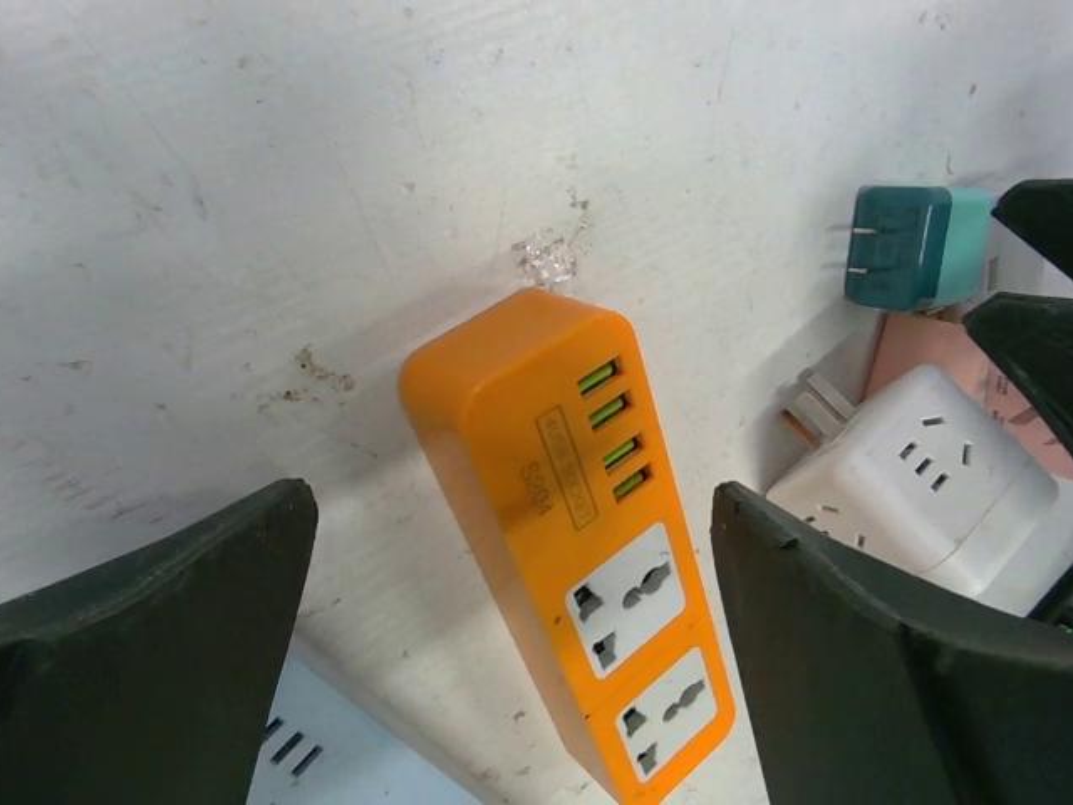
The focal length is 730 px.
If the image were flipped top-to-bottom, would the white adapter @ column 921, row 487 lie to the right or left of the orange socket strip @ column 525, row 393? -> Right
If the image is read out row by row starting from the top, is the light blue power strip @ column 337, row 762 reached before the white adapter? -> No
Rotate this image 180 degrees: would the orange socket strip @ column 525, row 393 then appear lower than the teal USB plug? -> No
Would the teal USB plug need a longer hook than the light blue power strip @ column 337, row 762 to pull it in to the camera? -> Yes
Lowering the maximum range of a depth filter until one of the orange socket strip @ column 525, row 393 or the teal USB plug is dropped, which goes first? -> The teal USB plug
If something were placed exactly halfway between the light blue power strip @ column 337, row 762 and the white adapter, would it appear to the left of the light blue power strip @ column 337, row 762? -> No
